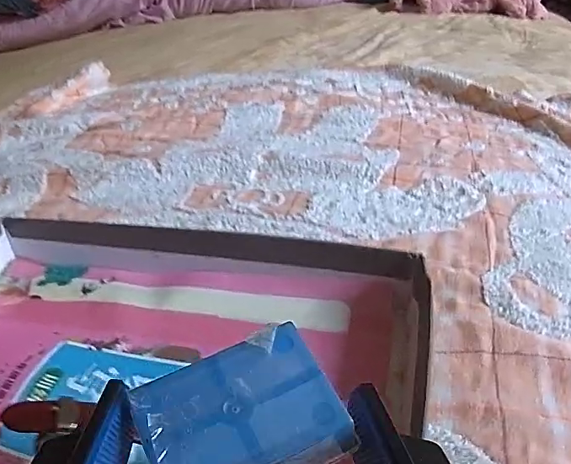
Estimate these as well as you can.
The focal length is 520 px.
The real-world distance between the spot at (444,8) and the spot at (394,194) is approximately 39.6 inches.
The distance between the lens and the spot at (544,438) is 8.2 inches.
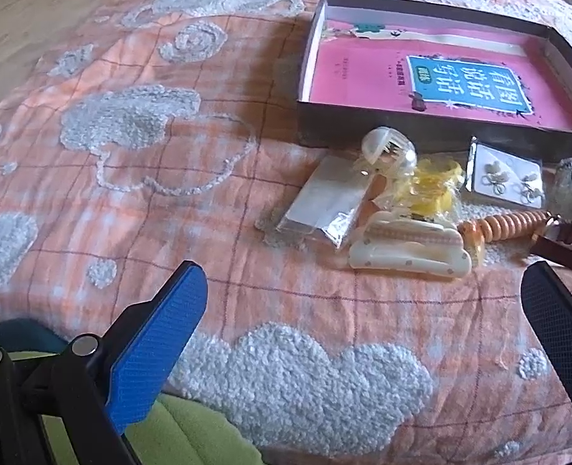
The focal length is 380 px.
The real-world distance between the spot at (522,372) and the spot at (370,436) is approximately 3.9 inches.
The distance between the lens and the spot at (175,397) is 8.4 inches.
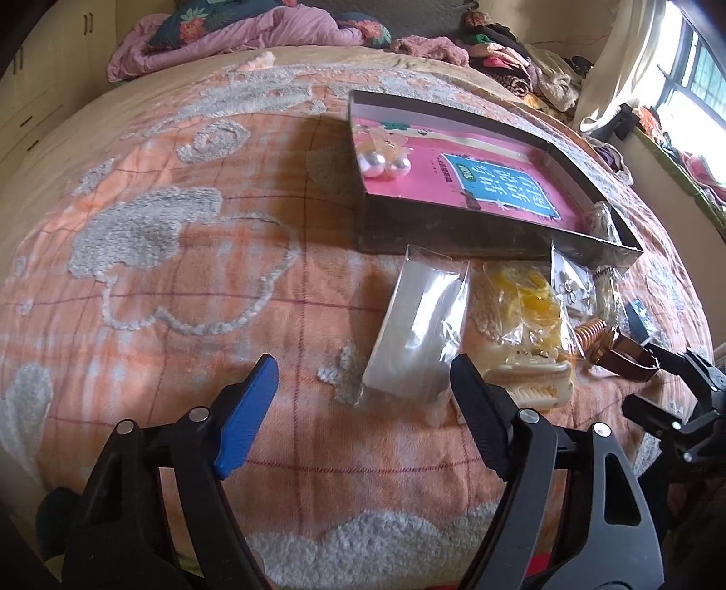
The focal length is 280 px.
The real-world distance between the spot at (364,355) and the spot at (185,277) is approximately 4.2 inches.
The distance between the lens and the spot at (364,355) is 5.1 inches.
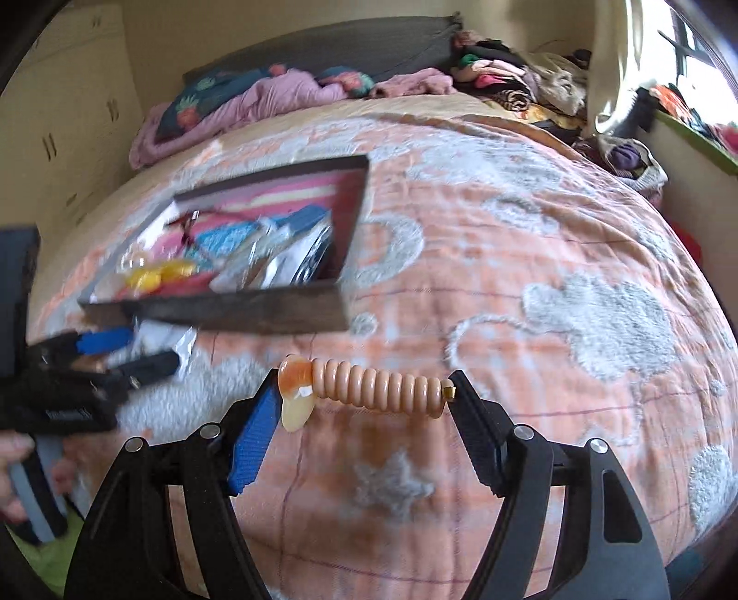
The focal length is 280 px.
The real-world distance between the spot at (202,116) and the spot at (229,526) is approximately 66.5 inches.
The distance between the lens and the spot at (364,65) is 54.8 inches.
